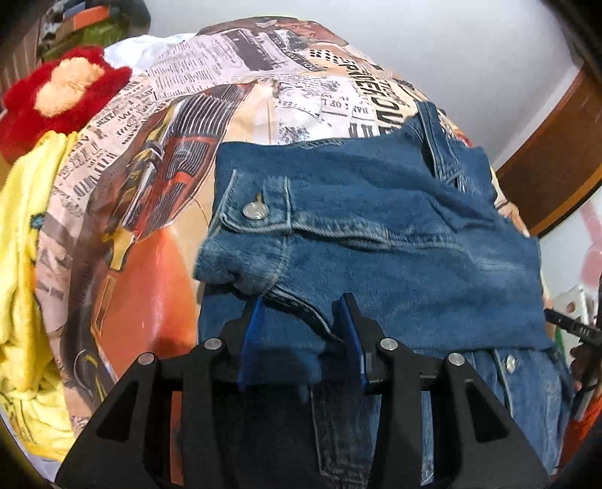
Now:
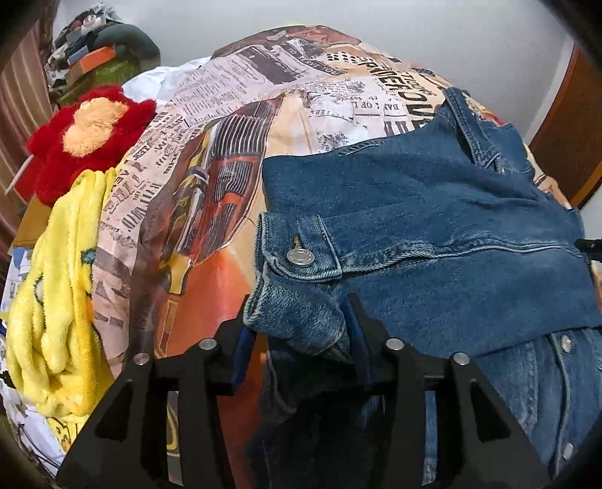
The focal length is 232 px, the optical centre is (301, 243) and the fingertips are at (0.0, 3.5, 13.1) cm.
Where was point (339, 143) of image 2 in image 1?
[300, 137]
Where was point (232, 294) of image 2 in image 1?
[169, 273]
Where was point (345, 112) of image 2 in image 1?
[312, 107]
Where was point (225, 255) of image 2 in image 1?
[167, 234]
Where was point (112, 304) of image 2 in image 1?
[54, 274]
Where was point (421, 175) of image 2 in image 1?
[377, 179]
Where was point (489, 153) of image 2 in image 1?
[452, 170]
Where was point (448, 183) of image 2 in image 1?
[405, 189]
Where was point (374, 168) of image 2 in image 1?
[331, 165]
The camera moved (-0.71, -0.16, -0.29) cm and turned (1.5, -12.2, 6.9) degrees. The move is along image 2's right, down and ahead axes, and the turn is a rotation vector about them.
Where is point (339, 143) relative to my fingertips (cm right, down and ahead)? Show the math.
In image 1: (300, 137)
Lens distortion: small
Without the rotation = (300, 137) rotated by (-1.5, 12.2, -6.9) degrees = (337, 141)
Parallax in x = 337 - 339 = -2 px, too small to triangulate
Depth ≈ 23.6 cm
Right of the camera ≈ 4.3 cm
Down from the camera ≈ -11.0 cm
Offset = (right, down, depth) - fingertips = (4.3, -11.0, 23.6) - (0.0, 3.5, 13.1) = (4.3, -14.5, 10.5) cm
Between the fingers? no
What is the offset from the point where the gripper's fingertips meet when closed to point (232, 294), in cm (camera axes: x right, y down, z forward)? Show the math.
In image 1: (169, 273)
Lens distortion: too large to triangulate
Depth ≈ 15.5 cm
Right of the camera ≈ -4.8 cm
Down from the camera ≈ 3.6 cm
Offset = (right, down, depth) - fingertips = (-4.8, 3.6, 15.5) - (0.0, 3.5, 13.1) = (-4.8, 0.1, 2.4) cm
Between the fingers? no
